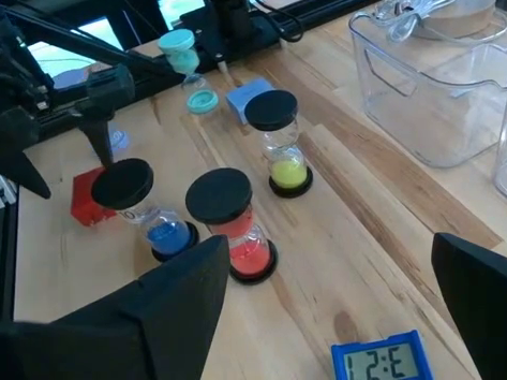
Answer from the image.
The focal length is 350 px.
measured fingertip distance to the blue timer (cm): 16.8
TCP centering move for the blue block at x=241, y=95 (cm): left 9.3 / up 0.9
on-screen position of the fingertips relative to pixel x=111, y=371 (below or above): above
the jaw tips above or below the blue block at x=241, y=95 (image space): below
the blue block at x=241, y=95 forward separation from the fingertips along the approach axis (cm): 36.3
